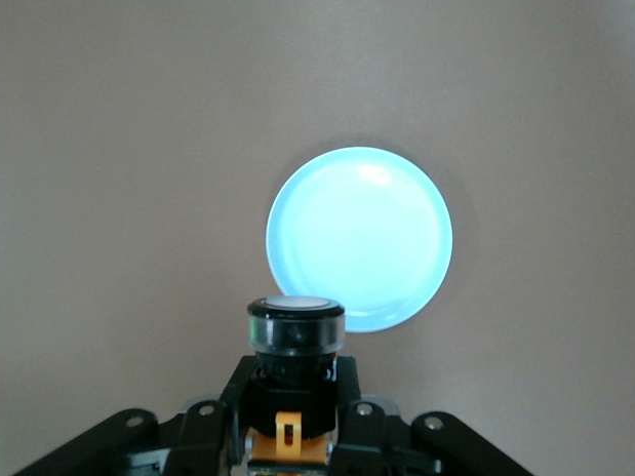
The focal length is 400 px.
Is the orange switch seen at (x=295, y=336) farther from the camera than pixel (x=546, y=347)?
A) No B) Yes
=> A) No
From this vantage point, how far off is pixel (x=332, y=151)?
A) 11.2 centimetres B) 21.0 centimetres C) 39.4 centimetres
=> C) 39.4 centimetres
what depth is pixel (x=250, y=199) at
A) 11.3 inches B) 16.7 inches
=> B) 16.7 inches
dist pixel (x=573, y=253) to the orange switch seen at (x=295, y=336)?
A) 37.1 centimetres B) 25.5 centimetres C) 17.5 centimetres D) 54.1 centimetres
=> A) 37.1 centimetres
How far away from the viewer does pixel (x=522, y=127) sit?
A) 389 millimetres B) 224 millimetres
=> A) 389 millimetres
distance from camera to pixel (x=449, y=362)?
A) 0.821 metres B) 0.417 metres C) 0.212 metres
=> B) 0.417 metres
